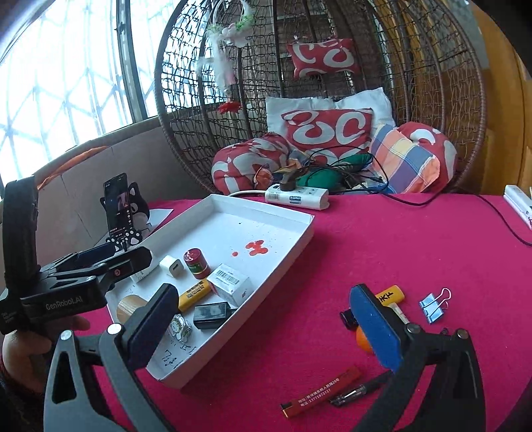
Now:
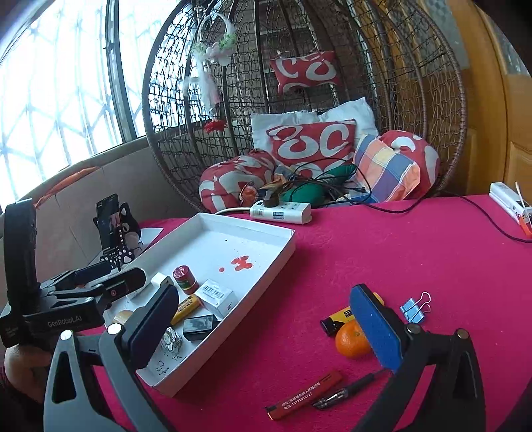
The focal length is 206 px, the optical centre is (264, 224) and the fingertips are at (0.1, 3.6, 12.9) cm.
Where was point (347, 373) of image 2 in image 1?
[367, 368]
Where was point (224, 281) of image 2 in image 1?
[238, 267]
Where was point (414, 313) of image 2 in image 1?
[433, 309]
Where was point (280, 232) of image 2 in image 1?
[297, 217]
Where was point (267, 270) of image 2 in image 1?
[285, 258]
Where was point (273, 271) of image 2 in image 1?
[290, 258]
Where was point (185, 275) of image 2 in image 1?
[197, 259]
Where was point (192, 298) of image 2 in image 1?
[203, 284]
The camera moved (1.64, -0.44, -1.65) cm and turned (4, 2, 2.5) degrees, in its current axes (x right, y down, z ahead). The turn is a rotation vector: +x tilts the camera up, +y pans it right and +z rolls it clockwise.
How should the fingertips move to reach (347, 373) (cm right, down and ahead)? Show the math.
Same point in image 1: (367, 368)
Lens distortion: too large to triangulate
Depth by eye ≈ 15.4 cm
Right of the camera ≈ 8.5 cm
Down from the camera ≈ 15.0 cm
From the fingertips = (right, down, depth) − fingertips = (8.5, 15.0, 15.4) − (0.1, 3.6, 12.9) = (8.4, 11.4, 2.5) cm
Between the fingers? no
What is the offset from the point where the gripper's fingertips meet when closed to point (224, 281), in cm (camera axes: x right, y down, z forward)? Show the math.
Same point in image 1: (238, 267)
Lens distortion: small
With the camera's turn undone = (238, 267) rotated by (-4, -2, -2.5) degrees = (232, 284)
Parallax in x = 232 − 224 = 8 px, too small to triangulate
Depth by eye ≈ 31.2 cm
Right of the camera ≈ -6.2 cm
Down from the camera ≈ 9.1 cm
From the fingertips = (right, down, depth) − fingertips = (-6.2, 9.1, 31.2) − (0.1, 3.6, 12.9) = (-6.3, 5.5, 18.3) cm
Between the fingers? no
